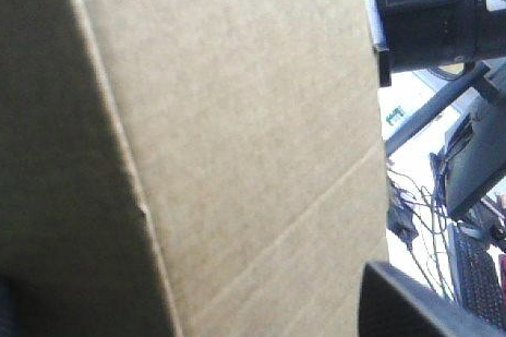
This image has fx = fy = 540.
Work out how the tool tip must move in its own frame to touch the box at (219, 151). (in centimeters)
Right by 0.7 cm, then up by 3.2 cm, then forward by 1.4 cm.
